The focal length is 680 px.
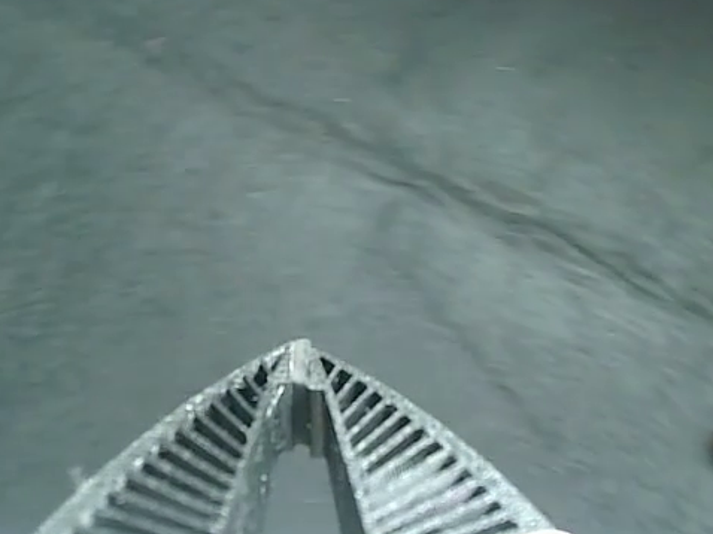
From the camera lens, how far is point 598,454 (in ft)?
0.593

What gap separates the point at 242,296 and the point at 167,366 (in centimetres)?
2.8

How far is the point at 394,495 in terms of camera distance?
0.292 feet

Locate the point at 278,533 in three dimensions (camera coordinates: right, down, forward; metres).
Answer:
(-0.019, 0.065, 0.167)

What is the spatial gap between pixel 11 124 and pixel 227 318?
9.4 cm

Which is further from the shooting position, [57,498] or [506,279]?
[506,279]

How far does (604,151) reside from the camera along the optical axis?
0.223m

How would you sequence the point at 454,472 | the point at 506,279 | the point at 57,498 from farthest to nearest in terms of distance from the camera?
the point at 506,279 > the point at 57,498 > the point at 454,472

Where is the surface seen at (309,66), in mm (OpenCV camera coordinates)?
(-16, -68, 229)

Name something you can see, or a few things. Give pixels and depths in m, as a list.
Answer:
- desk (495,132): 0.223 m

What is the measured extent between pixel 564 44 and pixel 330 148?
0.319ft

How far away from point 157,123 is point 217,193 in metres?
0.032

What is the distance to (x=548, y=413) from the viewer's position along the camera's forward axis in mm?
184

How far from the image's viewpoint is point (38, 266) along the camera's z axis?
19.1 centimetres

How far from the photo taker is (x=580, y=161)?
8.70 inches

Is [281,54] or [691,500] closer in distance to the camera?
[691,500]

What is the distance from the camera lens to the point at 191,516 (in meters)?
0.086

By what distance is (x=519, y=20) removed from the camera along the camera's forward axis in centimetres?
24.6
